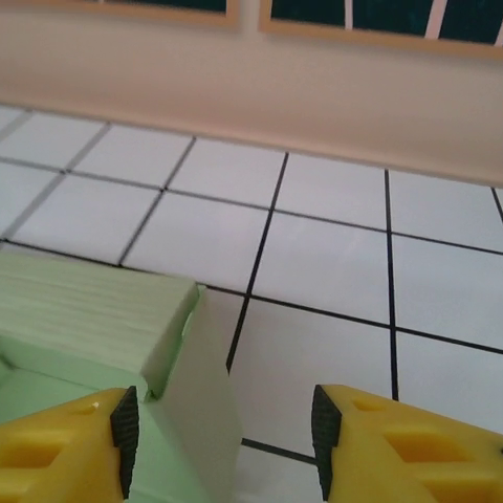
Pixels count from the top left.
### What's the left-right separation from the fingertips to the green paper box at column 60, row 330?
1. left: 2.1 inches 2. right: 2.1 inches
1. left: 2.1 inches

### How far forward, along the gripper's axis, is the green paper box from the tips of the jaws?
1. 3.1 inches 2. 1.6 inches 3. 0.8 inches
2. 1.6 inches

